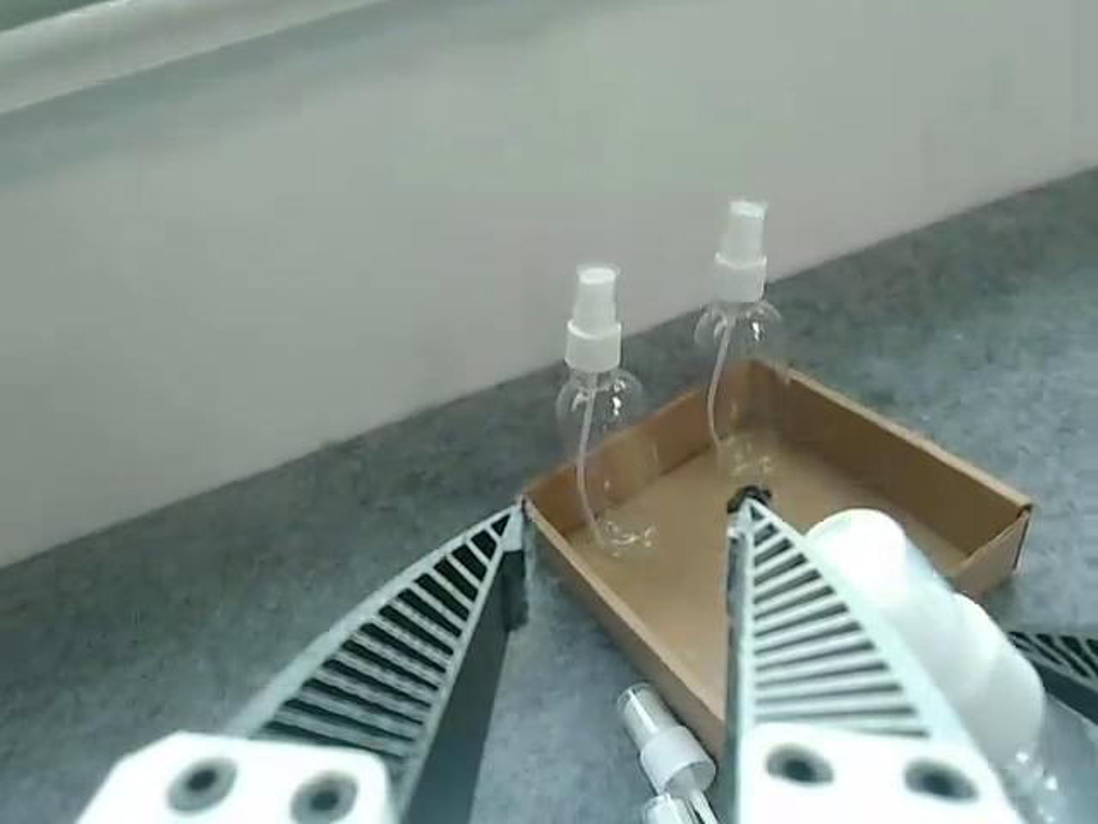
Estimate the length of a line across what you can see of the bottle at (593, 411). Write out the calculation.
True size ≈ 3.9 cm
Edges: (558, 419), (646, 400)
Apparent size = √((646 − 558)² + (419 − 400)²) = 90 px
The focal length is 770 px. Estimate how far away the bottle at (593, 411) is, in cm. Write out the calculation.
Distance = focal length × true size / apparent size = 770 × 3.9 / 90 = 33.4 cm
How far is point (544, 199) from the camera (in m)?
0.455
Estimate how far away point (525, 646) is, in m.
0.346
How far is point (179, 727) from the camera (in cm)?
35.4
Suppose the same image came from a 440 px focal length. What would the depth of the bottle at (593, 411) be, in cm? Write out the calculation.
Distance = focal length × true size / apparent size = 440 × 3.9 / 90 = 19.1 cm
